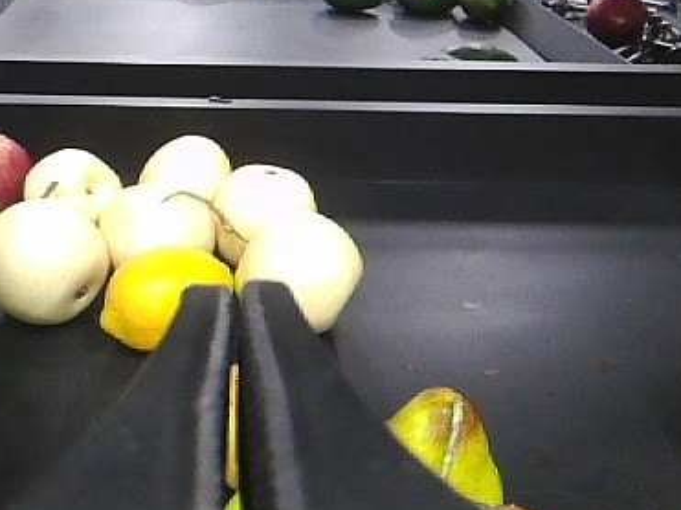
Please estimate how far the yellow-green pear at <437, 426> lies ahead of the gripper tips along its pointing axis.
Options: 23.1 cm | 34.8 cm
23.1 cm
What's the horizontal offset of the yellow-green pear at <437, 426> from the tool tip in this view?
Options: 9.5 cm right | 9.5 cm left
9.5 cm right
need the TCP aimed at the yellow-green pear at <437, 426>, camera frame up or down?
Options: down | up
down
